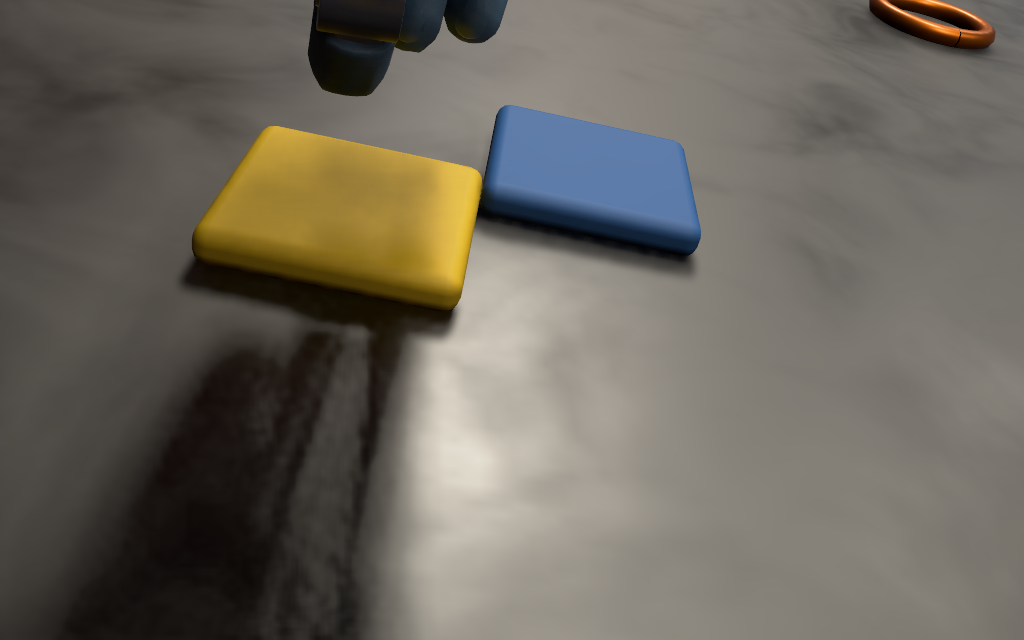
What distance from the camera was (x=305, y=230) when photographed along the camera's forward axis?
0.210 m

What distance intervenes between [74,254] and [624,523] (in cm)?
12.9

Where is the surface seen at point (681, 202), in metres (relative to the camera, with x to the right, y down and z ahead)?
(0.047, -0.032, 0.260)

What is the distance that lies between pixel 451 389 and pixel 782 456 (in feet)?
0.229

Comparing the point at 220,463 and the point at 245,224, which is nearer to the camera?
the point at 220,463

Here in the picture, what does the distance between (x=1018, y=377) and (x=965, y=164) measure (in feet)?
0.483

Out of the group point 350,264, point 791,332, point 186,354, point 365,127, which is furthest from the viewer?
point 365,127

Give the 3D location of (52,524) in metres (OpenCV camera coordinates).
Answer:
(-0.071, 0.032, 0.146)

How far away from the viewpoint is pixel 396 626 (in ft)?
0.471

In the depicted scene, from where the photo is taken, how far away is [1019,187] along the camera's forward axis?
35.1 centimetres

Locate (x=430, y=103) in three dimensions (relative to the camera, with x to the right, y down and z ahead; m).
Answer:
(-0.026, -0.070, 0.305)

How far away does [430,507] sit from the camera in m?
0.164

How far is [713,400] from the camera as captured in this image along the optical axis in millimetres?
206

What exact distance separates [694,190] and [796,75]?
0.148 metres

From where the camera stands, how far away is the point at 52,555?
0.141m

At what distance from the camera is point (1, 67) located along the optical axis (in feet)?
0.869

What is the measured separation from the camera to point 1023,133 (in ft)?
1.331

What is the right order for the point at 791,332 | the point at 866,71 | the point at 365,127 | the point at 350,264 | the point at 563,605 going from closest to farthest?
the point at 563,605, the point at 350,264, the point at 791,332, the point at 365,127, the point at 866,71

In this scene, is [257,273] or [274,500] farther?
[257,273]

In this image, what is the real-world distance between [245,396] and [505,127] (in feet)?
0.431

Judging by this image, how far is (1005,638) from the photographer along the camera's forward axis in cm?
16.7

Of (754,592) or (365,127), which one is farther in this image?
(365,127)

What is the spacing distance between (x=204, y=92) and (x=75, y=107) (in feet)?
0.121
